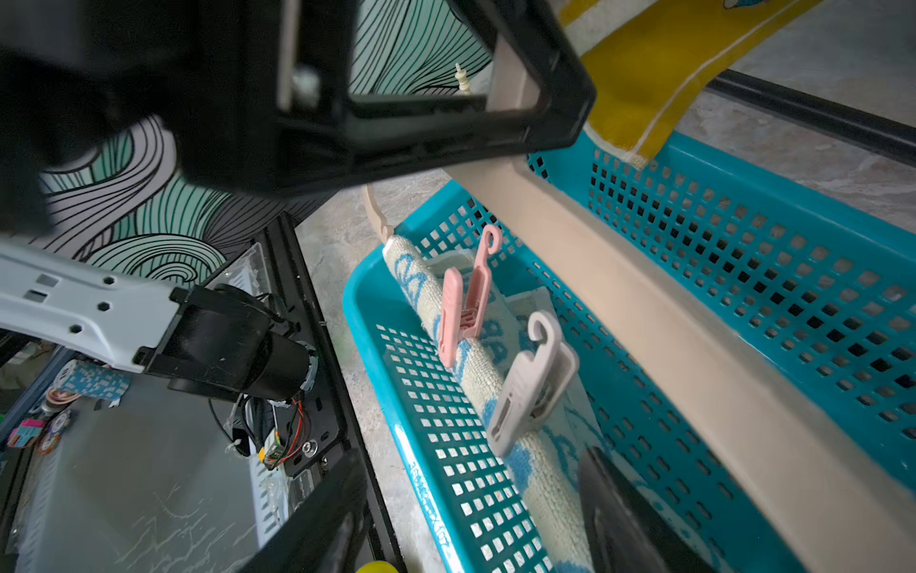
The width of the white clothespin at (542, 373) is 2.1 cm.
